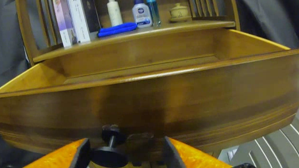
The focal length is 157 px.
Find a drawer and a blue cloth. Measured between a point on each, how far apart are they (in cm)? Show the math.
Drawer: at (148, 101), depth ~ 14.1 cm
Blue cloth: at (118, 29), depth ~ 49.6 cm
Difference across the image ~ 21.9 cm
Depth difference = 49.6 - 14.1 = 35.5 cm
Distance = sqrt(difference across the image**2 + depth difference**2) = sqrt(21.9**2 + 35.5**2) = 41.7 cm
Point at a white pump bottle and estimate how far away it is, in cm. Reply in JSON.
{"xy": [113, 9], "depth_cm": 52.3}
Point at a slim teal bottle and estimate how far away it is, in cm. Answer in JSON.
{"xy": [153, 9], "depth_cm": 51.7}
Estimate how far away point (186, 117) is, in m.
0.147
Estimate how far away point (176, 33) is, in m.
0.400
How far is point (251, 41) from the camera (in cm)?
21.0
